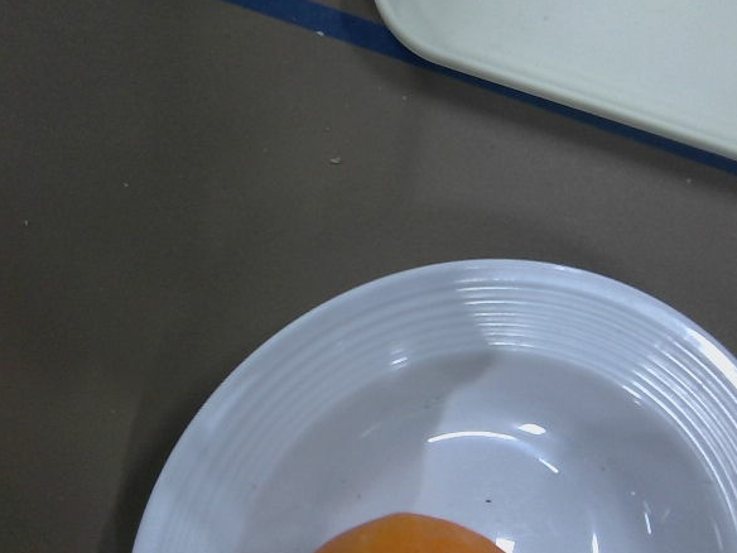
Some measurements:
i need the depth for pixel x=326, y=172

That's 20.9 centimetres.

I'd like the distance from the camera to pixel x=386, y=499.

20.1 centimetres, roughly.

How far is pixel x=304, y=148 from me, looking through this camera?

The camera is 20.9 centimetres from pixel x=304, y=148.

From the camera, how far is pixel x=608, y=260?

The camera is 21.7 centimetres from pixel x=608, y=260.

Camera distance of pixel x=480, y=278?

It's roughly 17.7 centimetres from the lens.

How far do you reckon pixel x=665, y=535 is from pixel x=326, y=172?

Straight line: 17.3 centimetres.

